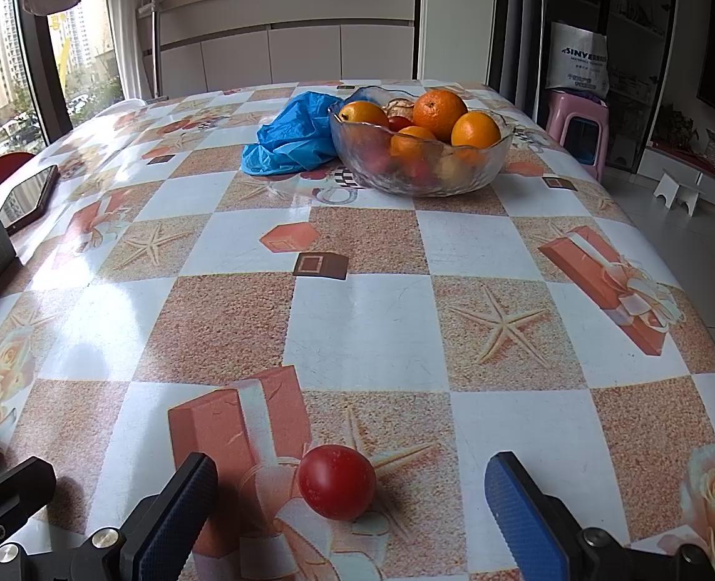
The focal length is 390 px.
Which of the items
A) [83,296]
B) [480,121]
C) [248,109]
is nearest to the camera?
[83,296]

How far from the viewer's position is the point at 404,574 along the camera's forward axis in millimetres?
87

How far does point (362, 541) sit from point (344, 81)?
0.62 metres

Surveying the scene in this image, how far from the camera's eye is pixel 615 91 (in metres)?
1.51

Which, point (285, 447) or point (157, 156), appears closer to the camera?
point (285, 447)

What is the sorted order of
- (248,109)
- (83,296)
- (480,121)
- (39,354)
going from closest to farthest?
(39,354), (83,296), (480,121), (248,109)

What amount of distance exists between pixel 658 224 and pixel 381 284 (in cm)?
196.4

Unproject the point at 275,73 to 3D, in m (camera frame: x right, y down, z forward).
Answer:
(-0.329, -0.921, 1.402)

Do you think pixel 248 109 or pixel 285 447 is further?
pixel 248 109

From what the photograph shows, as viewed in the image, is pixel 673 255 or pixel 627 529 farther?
pixel 673 255

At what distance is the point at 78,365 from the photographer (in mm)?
141

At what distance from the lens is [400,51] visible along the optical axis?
134.4 cm

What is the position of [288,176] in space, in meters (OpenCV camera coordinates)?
(-0.049, -0.085, 0.271)

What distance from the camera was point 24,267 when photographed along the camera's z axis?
207mm

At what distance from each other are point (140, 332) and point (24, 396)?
7.1 centimetres

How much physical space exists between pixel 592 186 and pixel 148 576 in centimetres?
35.5

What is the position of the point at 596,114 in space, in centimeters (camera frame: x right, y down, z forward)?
(100.2, -80.0, 129.5)

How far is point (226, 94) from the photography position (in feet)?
1.75

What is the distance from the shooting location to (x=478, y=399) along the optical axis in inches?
5.20

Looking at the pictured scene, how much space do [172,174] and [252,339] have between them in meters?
0.22

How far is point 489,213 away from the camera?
23.5cm

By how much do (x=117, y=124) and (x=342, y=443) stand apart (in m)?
0.62

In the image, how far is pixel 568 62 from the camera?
119.3 centimetres
